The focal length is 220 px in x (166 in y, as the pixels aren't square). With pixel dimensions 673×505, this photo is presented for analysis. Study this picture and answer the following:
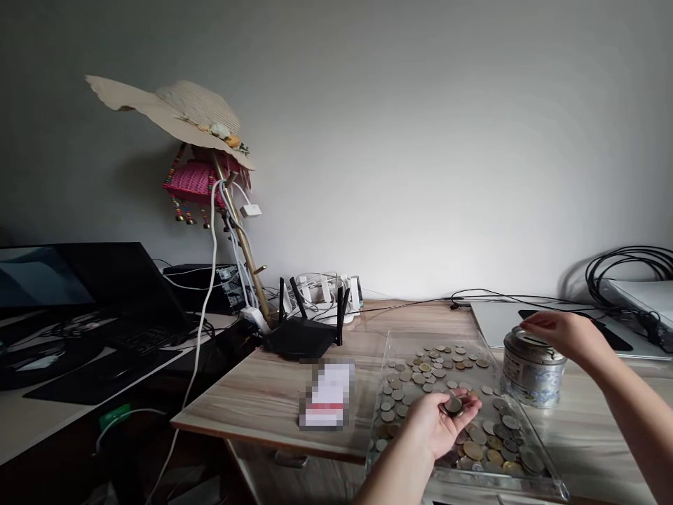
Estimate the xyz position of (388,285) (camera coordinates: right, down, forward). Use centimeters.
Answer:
(24.7, 20.7, 99.5)

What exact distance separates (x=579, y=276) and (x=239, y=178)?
1.371m

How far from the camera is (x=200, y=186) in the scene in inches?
31.24

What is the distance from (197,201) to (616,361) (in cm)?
111.8

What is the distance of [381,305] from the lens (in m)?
0.865

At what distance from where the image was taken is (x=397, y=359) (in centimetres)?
52.1

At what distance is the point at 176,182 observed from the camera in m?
0.787

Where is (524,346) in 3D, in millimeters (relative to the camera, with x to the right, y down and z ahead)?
(323, 217, 322)

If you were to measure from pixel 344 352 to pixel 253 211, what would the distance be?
0.661 metres

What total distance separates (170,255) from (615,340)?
1.830 m

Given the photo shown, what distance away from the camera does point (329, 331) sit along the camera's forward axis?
0.651 meters

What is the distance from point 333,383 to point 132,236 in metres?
1.477

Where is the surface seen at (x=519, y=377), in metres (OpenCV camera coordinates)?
(0.328, 0.300, 0.338)

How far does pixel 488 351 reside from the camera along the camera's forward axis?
47.7cm

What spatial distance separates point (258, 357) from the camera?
0.641 meters

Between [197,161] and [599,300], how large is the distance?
1.493 meters

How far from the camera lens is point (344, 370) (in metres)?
0.521

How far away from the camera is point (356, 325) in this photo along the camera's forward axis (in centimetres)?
78.3
